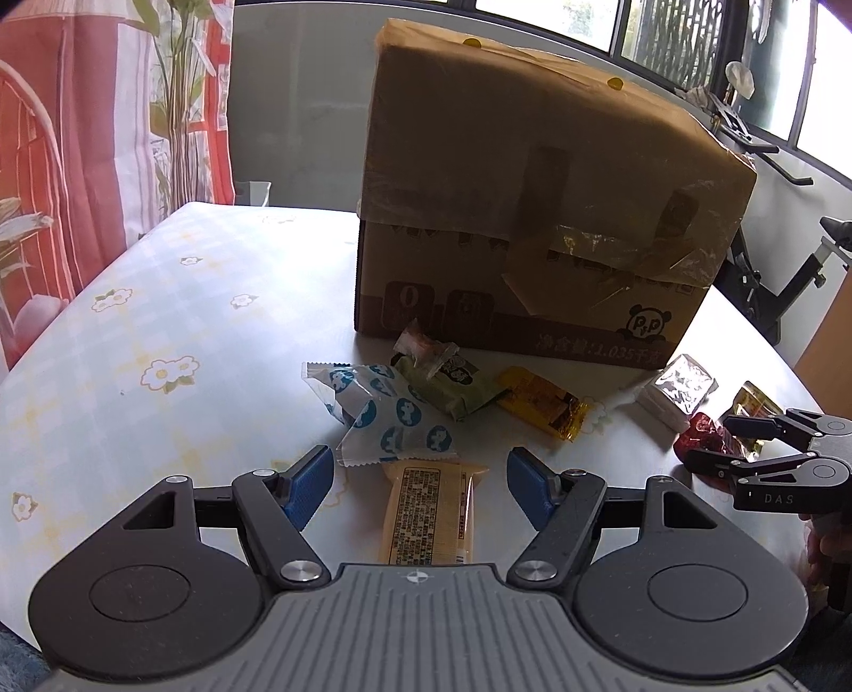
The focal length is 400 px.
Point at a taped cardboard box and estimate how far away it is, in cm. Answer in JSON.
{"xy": [533, 187], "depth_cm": 22.7}
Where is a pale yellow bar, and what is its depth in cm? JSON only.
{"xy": [429, 514], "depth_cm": 16.9}
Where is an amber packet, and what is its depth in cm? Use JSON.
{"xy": [543, 402], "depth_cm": 26.4}
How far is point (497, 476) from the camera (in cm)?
22.5
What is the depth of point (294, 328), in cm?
30.5
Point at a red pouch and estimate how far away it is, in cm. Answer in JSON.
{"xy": [703, 429], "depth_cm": 25.0}
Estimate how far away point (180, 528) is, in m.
0.067
